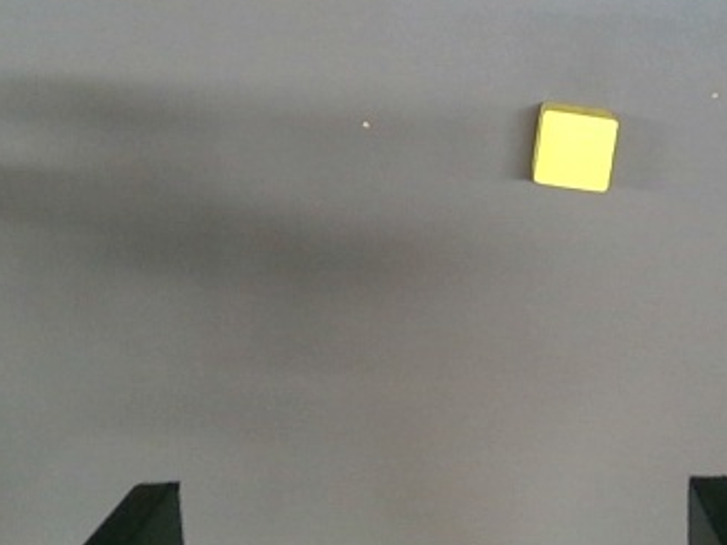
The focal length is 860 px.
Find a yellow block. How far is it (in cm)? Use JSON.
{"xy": [572, 156], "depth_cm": 57.1}
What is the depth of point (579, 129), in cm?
56.7
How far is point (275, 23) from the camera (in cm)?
60.4
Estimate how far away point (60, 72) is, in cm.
61.6
